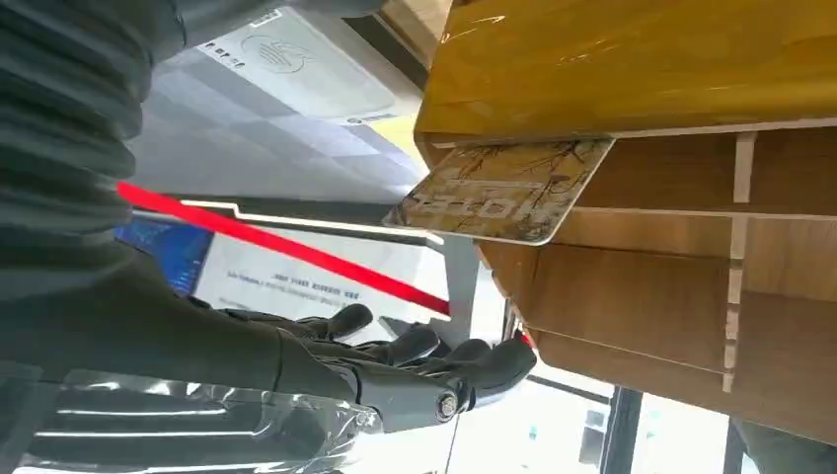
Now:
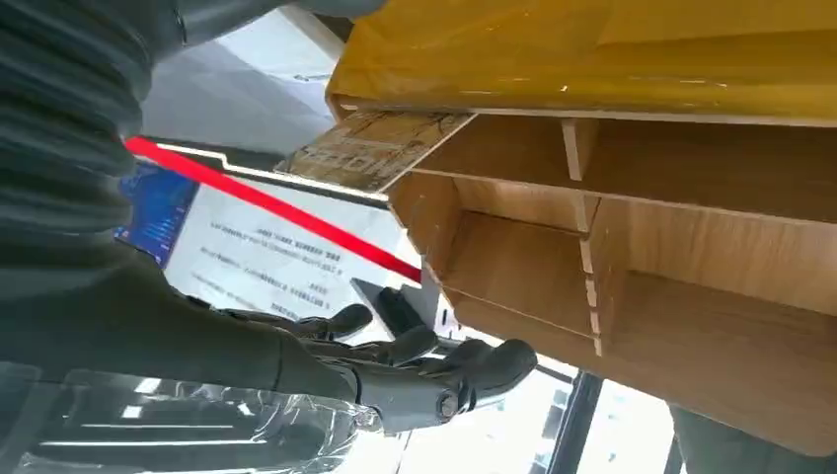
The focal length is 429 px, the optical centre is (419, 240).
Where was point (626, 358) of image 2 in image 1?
[758, 393]
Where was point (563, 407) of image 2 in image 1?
[600, 429]
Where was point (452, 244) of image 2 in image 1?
[533, 280]
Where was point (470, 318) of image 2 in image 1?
[554, 358]
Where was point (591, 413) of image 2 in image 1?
[634, 433]
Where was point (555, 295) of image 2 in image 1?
[666, 328]
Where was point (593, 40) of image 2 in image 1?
[775, 40]
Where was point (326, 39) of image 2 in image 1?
[392, 76]
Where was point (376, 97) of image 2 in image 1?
[480, 131]
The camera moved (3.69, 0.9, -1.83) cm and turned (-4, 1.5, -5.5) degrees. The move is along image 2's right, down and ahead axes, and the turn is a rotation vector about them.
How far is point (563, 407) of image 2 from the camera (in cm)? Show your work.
Same point in image 1: (600, 429)
Lens distortion: small
Corrected for the turn = (600, 429) rotated by (4, -1.5, 5.5) degrees = (565, 408)
Disparity in x = 565 − 563 = 2 px, too small to triangulate
Depth by eye ≈ 308.6 cm
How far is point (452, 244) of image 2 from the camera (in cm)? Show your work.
Same point in image 1: (533, 280)
Lens distortion: small
Corrected for the turn = (533, 280) rotated by (4, -1.5, 5.5) degrees = (518, 260)
Disparity in x = 518 − 452 = 66 px
Pixels from centre = 518 − 419 = 99 px
Depth = (focal length × move right − pixels from centre × move ahead) / disparity = (429 × 3.69 − 99 × (-1.83)) / 66 = (1583.01 − (-181.17)) / 66 = 1764.18 / 66 = 26.7 cm
